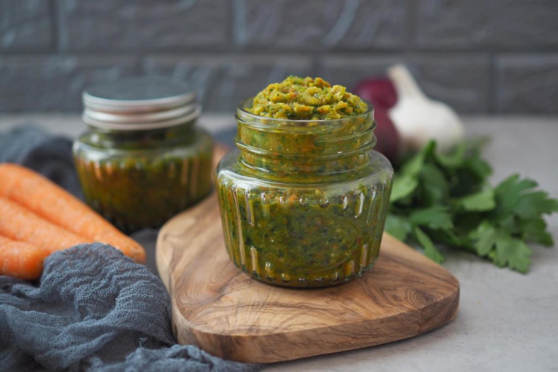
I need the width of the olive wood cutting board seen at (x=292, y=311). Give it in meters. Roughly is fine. About 0.14 m.
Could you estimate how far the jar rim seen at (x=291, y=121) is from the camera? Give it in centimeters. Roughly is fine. About 43 cm.
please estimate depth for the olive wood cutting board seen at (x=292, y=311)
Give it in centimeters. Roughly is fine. About 43 cm.
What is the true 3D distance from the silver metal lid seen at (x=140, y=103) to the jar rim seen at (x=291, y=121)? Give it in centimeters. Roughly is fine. About 14 cm.
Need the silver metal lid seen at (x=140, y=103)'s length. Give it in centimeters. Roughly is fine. About 7 cm.
